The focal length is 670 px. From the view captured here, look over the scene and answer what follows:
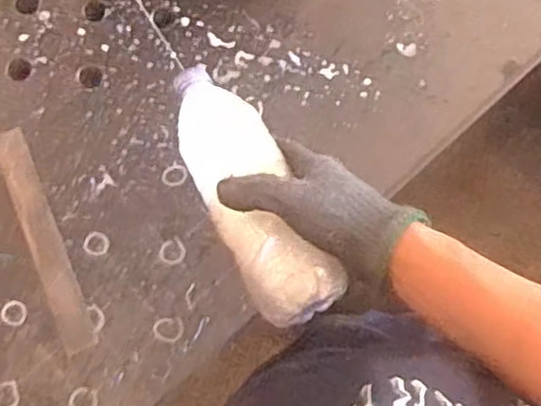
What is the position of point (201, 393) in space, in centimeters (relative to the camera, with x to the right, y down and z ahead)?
(-6.3, 17.8, 66.1)

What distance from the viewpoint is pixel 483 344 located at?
43.1cm

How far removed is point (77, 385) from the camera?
660mm

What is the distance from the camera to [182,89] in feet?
1.897

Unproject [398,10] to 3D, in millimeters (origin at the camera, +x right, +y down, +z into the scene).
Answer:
(136, -203, 682)

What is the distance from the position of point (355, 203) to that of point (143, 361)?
0.989ft

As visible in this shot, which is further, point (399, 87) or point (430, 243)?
point (399, 87)

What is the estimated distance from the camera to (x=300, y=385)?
675mm

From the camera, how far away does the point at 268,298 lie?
1.629ft

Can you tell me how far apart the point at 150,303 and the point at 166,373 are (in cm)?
6.7

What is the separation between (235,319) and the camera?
66.1 cm

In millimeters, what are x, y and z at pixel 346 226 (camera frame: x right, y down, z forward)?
(53, 15, 466)

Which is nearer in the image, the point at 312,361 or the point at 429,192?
the point at 312,361

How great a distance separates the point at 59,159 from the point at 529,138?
41.71 inches

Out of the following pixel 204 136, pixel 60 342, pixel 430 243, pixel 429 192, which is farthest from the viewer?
pixel 429 192

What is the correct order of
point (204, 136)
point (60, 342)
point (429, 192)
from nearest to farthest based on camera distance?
point (204, 136)
point (60, 342)
point (429, 192)

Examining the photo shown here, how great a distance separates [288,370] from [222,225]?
0.695 feet

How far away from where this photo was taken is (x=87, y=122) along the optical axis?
2.280ft

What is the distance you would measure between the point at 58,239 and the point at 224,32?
266 millimetres

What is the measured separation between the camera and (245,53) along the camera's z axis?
68.8 centimetres

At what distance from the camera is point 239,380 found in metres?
0.669

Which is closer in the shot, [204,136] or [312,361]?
[204,136]

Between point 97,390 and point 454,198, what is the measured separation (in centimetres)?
97.6
